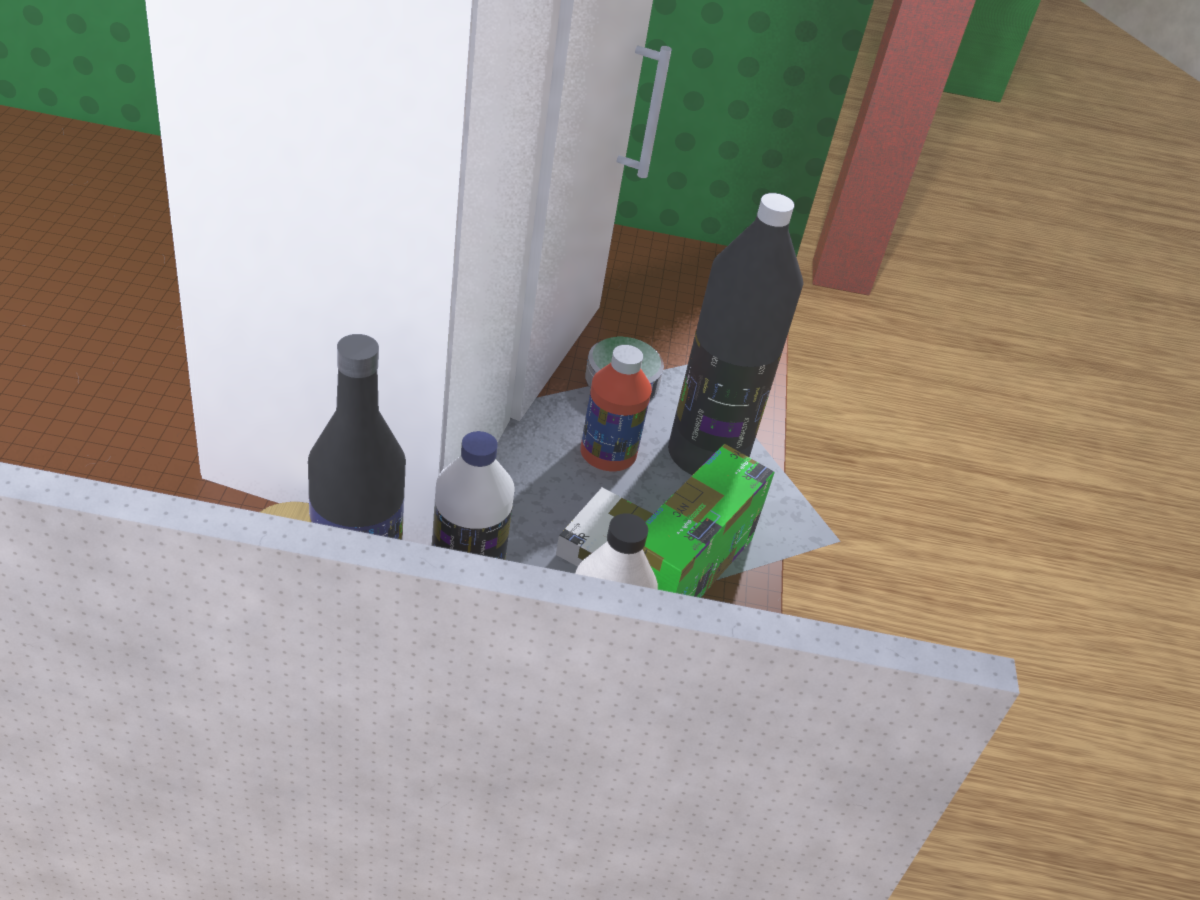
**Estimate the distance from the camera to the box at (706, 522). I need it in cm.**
108.0cm

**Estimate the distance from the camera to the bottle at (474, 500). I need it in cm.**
101.6cm

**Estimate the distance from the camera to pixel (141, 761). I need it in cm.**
69.2cm

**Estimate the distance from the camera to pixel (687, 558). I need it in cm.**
104.5cm

